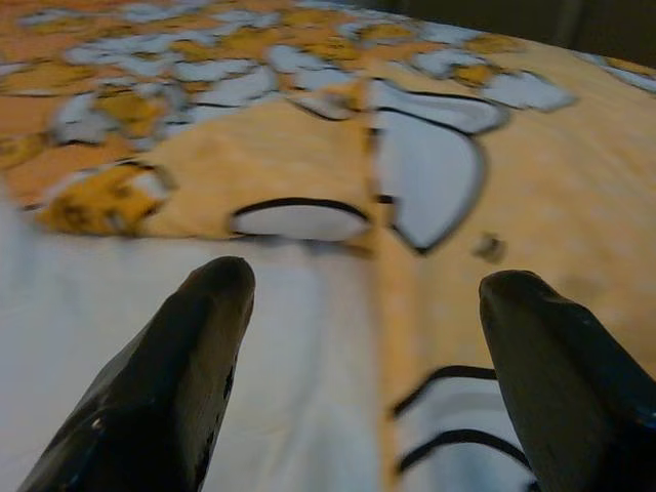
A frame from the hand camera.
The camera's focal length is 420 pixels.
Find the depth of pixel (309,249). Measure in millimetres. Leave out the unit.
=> 308
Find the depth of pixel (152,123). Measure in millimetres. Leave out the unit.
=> 447
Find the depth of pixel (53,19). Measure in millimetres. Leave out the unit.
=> 819
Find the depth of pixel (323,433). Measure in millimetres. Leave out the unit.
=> 212
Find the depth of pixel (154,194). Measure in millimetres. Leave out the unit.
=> 335
